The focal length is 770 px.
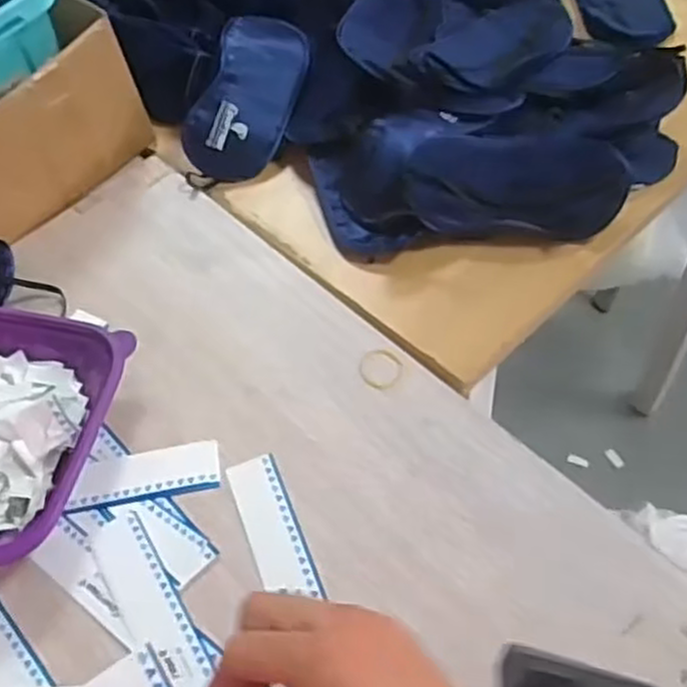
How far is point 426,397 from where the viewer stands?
0.553 meters

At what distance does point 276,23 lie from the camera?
739 millimetres

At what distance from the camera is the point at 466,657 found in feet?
1.498

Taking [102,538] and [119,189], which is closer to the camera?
[102,538]

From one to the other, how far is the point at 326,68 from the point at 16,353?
38.1 cm

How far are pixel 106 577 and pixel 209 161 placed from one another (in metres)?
0.389

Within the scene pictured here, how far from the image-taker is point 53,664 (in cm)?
46.8

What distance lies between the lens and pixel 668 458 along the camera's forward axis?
1440mm

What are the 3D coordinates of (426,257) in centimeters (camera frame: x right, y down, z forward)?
(6.7, -7.1, 63.2)

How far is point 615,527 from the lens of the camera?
0.495m

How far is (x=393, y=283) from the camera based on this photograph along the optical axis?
0.621 m

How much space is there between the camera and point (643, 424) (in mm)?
1458

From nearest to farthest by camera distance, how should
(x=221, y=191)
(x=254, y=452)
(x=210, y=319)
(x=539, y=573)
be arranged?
(x=539, y=573)
(x=254, y=452)
(x=210, y=319)
(x=221, y=191)

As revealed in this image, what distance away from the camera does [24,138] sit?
0.637m

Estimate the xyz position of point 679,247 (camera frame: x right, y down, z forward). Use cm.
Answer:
(48.1, -13.8, 112.4)

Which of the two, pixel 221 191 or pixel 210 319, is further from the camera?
pixel 221 191

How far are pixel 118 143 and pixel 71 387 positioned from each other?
0.273 meters

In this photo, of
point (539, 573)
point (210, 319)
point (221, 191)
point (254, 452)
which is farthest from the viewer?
point (221, 191)

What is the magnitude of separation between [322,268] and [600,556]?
0.998 feet

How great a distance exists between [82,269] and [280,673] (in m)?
0.438

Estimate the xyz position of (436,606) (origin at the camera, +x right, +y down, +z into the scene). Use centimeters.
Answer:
(5.5, 15.9, 47.3)

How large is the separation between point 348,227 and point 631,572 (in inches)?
13.64

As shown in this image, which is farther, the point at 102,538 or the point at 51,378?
the point at 51,378
